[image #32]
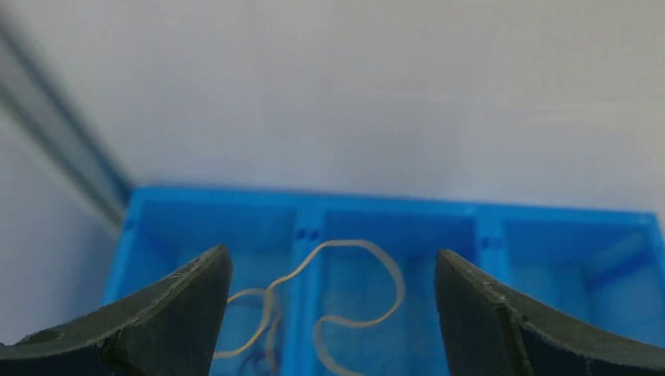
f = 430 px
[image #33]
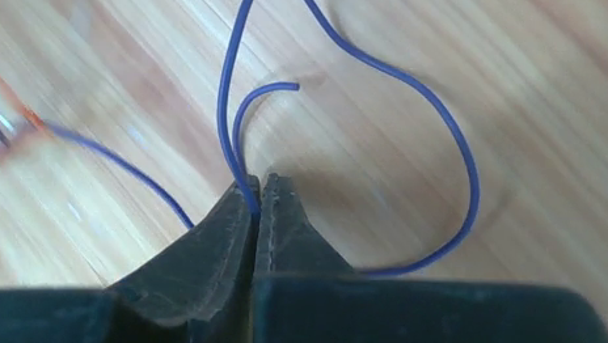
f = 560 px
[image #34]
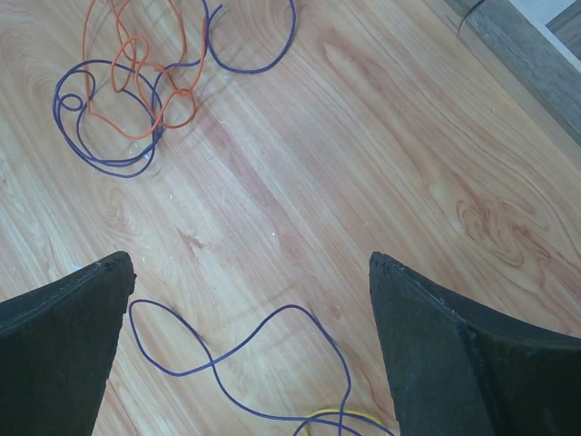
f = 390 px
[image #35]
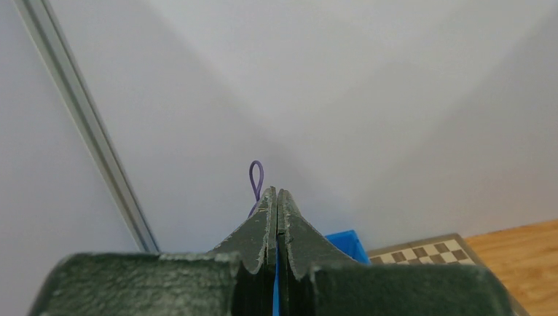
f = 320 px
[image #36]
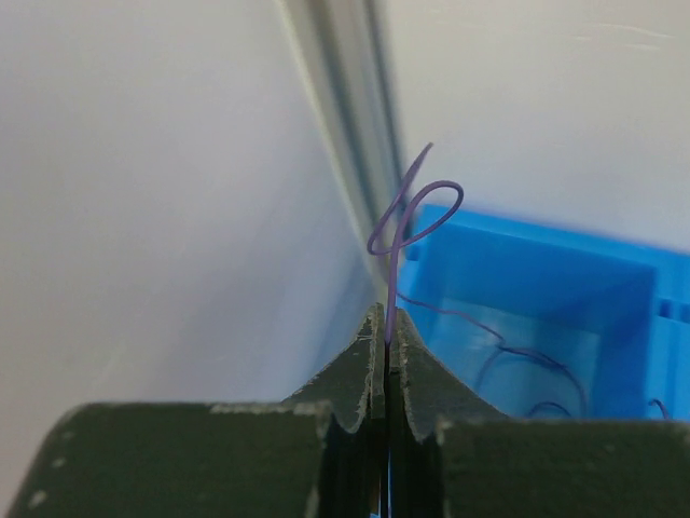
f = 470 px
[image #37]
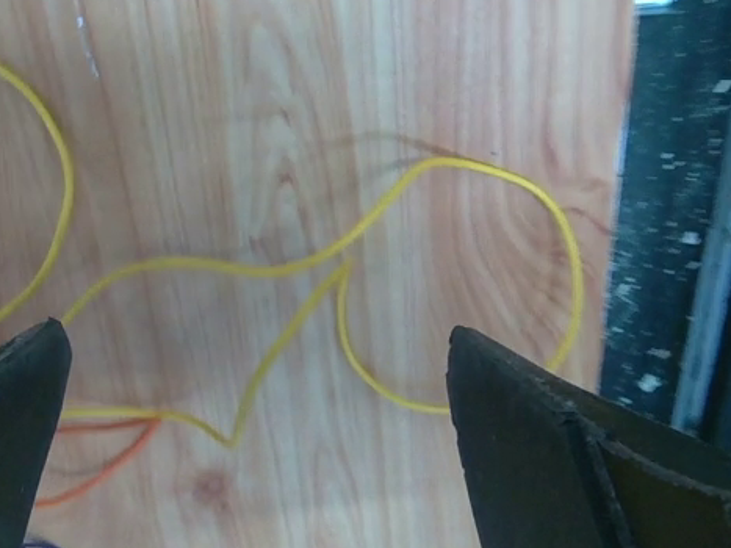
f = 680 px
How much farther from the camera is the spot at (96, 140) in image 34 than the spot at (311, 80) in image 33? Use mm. 155
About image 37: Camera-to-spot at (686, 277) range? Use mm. 211
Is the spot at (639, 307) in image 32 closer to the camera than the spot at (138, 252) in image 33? No
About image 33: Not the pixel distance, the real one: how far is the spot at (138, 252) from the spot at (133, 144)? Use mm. 36
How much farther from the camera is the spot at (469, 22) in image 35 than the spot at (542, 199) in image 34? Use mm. 351
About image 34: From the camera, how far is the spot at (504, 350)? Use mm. 65
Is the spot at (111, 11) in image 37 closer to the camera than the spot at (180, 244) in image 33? No
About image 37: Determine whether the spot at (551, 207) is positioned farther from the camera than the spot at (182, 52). Yes
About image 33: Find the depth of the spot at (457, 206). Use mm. 138
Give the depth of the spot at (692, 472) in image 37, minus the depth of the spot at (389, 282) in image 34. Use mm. -41
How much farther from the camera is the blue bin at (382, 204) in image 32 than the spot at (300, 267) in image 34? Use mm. 113
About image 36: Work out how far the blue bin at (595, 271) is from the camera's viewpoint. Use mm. 270
